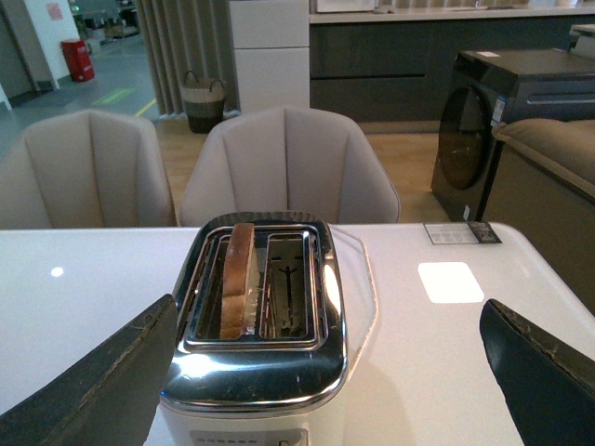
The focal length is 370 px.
can u tell if the bread seen at 240,267 is left or right of gripper
Answer in a sentence.
That's left.
If you want to line up with the toaster seen at 263,387, is it a left or a right move? Tell me briefly.
Confirmed: left.
Tell me whether the jaws would still fall short of the bread seen at 240,267 once pushed 7.2 centimeters along their axis. Return a boolean.
true
